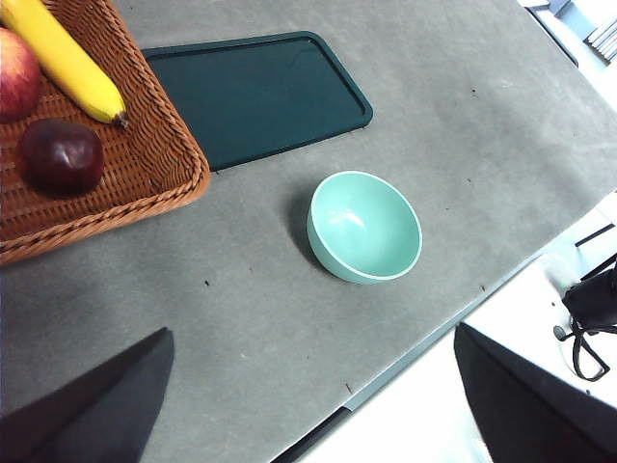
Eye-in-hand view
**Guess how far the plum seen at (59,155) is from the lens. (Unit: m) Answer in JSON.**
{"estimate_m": 0.323}

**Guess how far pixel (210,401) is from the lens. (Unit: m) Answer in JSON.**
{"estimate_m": 0.349}

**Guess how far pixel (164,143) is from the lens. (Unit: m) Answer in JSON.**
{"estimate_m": 0.391}

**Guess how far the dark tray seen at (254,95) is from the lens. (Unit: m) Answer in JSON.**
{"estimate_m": 0.520}

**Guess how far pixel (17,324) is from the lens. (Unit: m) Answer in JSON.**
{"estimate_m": 0.322}

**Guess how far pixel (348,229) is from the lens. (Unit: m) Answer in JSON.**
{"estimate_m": 0.484}

